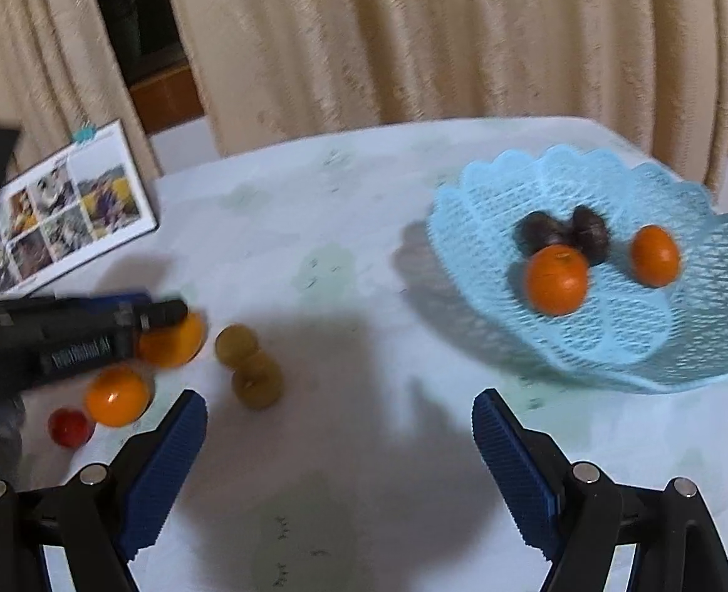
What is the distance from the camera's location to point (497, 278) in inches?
8.79

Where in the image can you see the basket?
(704, 321)

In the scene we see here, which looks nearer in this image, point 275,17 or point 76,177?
point 76,177

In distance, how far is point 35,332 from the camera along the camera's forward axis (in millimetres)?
101

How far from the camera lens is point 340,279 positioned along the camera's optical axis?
265 mm

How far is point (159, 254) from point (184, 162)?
0.494 m

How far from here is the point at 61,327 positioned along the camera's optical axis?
0.369ft

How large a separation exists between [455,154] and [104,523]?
0.425 metres

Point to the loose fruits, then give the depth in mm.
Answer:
(256,377), 189 mm

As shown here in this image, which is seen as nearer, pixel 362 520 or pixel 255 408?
pixel 362 520

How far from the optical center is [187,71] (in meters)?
0.606

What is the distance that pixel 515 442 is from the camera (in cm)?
8.5

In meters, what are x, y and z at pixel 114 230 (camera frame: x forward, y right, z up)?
(0.378, -0.290, 0.077)

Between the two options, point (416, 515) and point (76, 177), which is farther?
point (76, 177)

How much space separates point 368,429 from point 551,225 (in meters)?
0.167

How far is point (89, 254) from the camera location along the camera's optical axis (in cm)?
37.4

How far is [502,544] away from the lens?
0.399 feet

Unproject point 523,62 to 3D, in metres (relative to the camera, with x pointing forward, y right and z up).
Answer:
(0.617, 0.326, 0.460)

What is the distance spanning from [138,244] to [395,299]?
1.013ft
